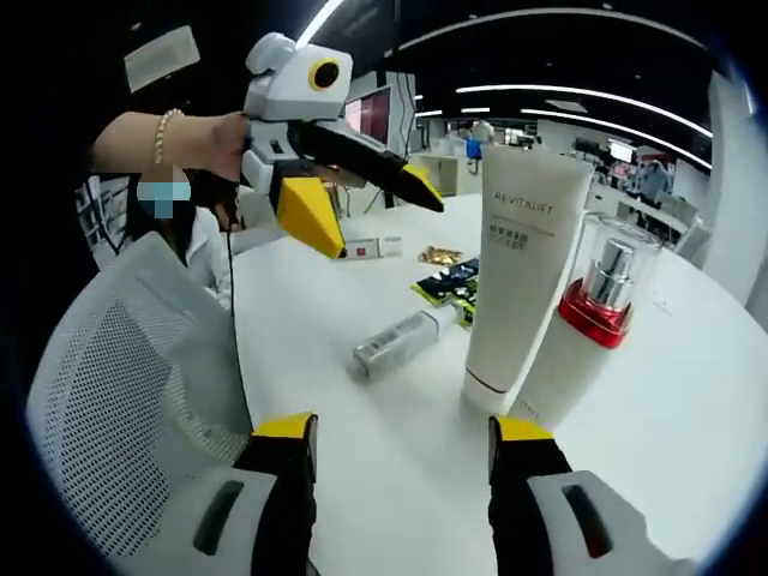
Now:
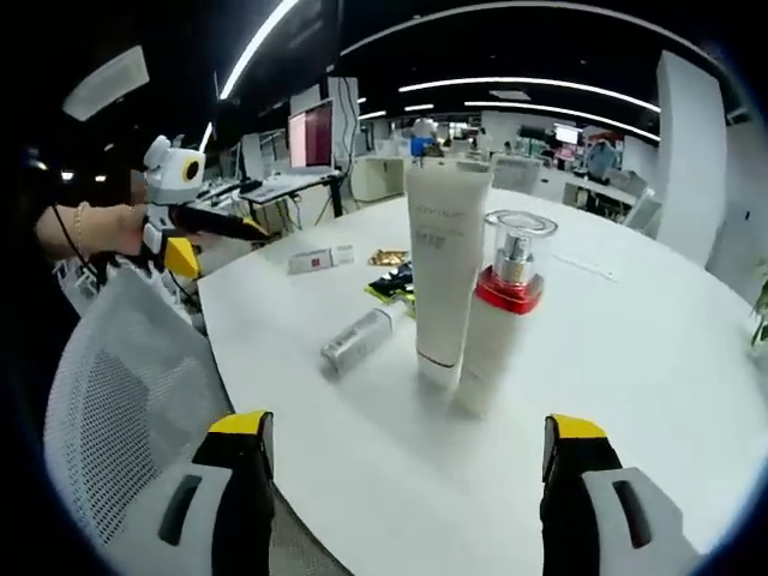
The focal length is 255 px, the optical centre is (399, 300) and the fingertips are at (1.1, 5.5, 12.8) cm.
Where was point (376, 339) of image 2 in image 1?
[418, 346]
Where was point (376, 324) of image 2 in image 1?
[420, 329]
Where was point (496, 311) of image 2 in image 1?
[578, 337]
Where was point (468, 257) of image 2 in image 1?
[553, 264]
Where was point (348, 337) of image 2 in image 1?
[387, 340]
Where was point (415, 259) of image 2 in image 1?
[484, 259]
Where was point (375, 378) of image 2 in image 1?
[410, 391]
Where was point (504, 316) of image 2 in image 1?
[586, 344]
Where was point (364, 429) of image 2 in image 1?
[389, 449]
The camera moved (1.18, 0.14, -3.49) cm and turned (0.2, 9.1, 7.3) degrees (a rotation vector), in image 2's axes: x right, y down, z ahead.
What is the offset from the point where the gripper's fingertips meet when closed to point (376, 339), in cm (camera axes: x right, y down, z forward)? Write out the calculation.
Match in image 1: (418, 346)
Lens distortion: small
Corrected for the turn = (418, 346) rotated by (-0.2, -9.1, -7.3) degrees = (383, 347)
Disparity in y = 347 - 339 = 8 px, too small to triangulate
Depth by eye: about 28.0 cm
Right of the camera = (x - centre x) * depth / focal length = (376 - 399) * 28.0 / 255 = -2.5 cm
Down from the camera = (y - centre y) * depth / focal length = (339 - 300) * 28.0 / 255 = 4.3 cm
Offset = (right, down, depth) - fingertips = (-2.5, 4.3, 28.0) - (1.1, 5.5, 12.8) = (-3.6, -1.2, 15.2) cm
Is that point where the fingertips would close? no
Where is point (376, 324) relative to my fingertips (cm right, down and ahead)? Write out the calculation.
Match in image 1: (420, 329)
Lens distortion: small
Corrected for the turn = (420, 329) rotated by (-0.2, -9.1, -7.3) degrees = (383, 330)
Disparity in x = 383 - 376 = 7 px, too small to triangulate
Depth by eye: about 27.5 cm
Right of the camera = (x - centre x) * depth / focal length = (376 - 399) * 27.5 / 255 = -2.5 cm
Down from the camera = (y - centre y) * depth / focal length = (324 - 300) * 27.5 / 255 = 2.6 cm
Offset = (right, down, depth) - fingertips = (-2.5, 2.6, 27.5) - (1.1, 5.5, 12.8) = (-3.6, -2.9, 14.7) cm
Is that point where the fingertips would close? no
